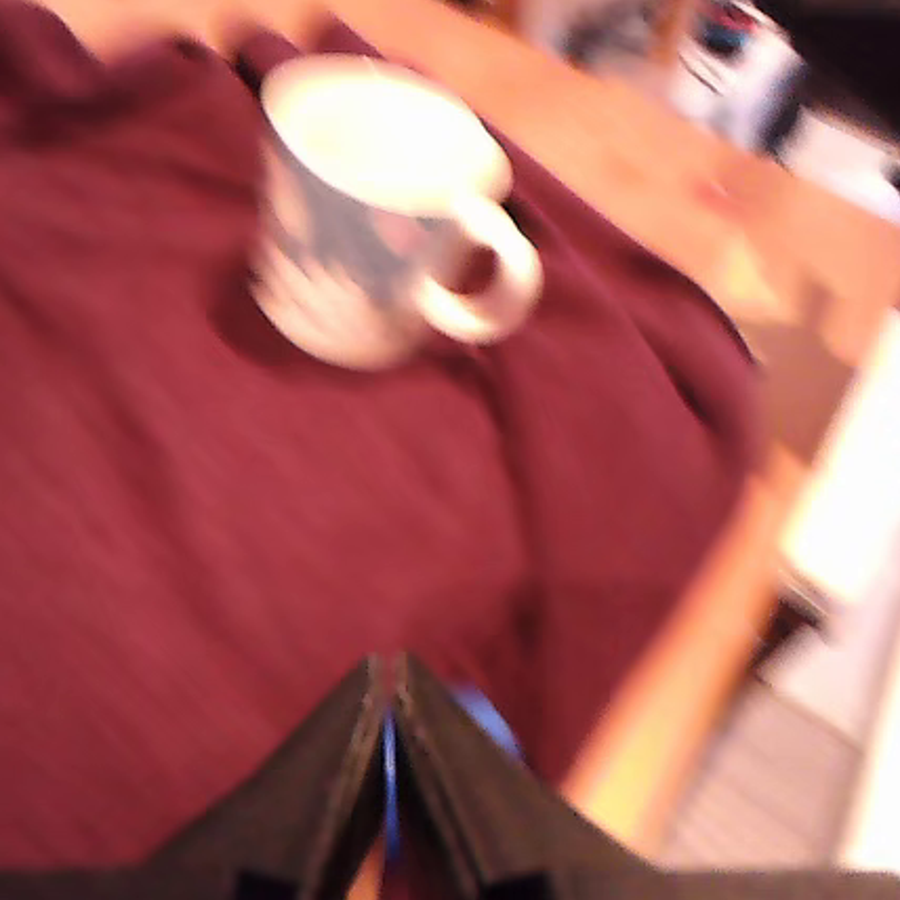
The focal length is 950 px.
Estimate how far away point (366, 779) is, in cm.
10.0
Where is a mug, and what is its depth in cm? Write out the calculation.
Position in the image: (408, 146)
Endpoints: (394, 361), (406, 71)
Size in the image = sqrt((406 - 394)^2 + (361 - 71)^2) = 290 px
Physical size: about 11.2 cm
Distance from the camera = focal length * physical size / size in the image = 950 * 11.2 / 290 = 36.7 cm
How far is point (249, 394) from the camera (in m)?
0.351
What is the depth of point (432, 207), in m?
0.323
